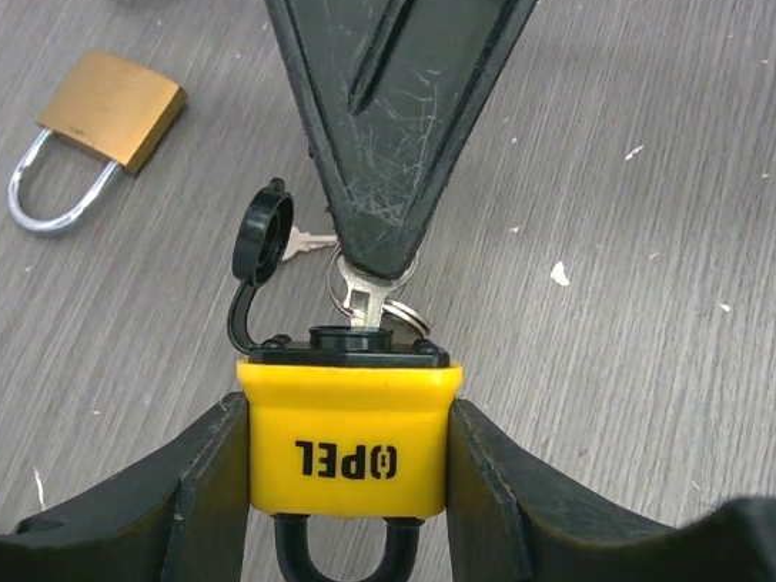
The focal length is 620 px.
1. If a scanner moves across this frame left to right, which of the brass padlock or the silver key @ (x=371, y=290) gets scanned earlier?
the brass padlock
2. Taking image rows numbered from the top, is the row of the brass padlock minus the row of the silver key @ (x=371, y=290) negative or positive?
negative
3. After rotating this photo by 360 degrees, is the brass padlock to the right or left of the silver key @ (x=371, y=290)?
left
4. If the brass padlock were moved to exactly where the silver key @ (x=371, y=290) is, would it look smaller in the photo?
no
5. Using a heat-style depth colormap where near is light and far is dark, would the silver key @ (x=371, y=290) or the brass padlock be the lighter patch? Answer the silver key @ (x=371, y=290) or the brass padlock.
the silver key
